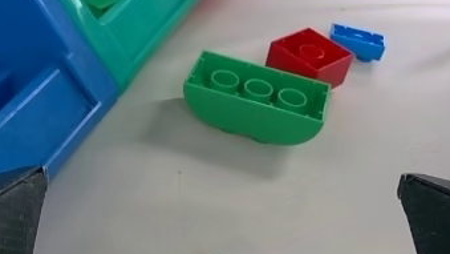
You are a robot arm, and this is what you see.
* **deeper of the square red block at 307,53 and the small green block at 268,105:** the square red block
